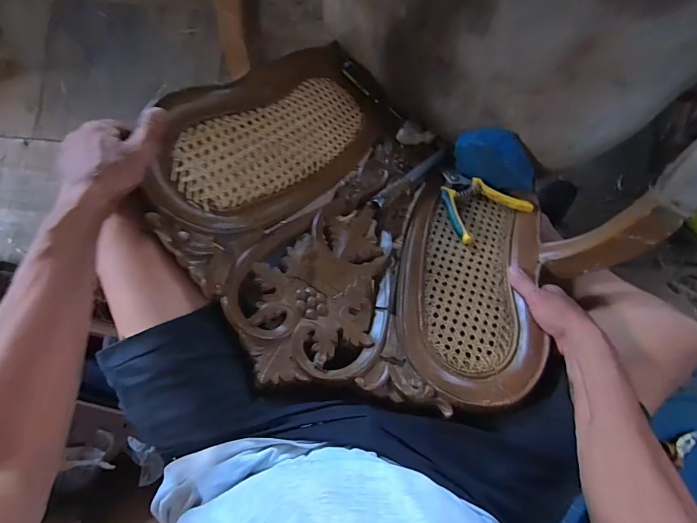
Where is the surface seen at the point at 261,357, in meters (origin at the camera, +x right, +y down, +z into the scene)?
(-0.103, 0.113, 0.421)

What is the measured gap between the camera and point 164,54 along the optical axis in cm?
98.0

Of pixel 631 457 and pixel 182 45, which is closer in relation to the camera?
pixel 631 457

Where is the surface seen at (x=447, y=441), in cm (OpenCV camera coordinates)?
(11.5, 20.8, 41.3)

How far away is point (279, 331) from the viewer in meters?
0.442

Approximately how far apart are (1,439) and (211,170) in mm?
329

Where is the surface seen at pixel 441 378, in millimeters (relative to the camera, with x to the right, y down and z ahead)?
(116, 145, 446)

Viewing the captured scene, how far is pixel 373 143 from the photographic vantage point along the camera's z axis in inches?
25.39

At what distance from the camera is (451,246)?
564 mm

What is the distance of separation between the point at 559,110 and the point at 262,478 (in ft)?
2.100

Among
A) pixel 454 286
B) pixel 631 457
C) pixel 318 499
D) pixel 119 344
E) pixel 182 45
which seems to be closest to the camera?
pixel 318 499

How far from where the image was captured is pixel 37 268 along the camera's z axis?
0.996 ft

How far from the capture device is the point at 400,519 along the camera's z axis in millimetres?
279

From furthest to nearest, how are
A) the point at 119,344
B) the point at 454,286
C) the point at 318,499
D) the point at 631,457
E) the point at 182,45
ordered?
the point at 182,45
the point at 454,286
the point at 119,344
the point at 631,457
the point at 318,499

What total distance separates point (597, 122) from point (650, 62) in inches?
3.64

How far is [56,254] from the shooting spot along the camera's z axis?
314mm

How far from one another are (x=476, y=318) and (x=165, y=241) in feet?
1.354

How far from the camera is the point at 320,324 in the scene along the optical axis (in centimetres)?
46.1

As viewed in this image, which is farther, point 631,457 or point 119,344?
point 119,344

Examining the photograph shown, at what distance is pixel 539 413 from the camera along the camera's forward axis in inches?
17.28

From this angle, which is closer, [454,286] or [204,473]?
[204,473]

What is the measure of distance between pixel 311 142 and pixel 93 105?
0.754 metres

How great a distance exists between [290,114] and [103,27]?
76.2cm
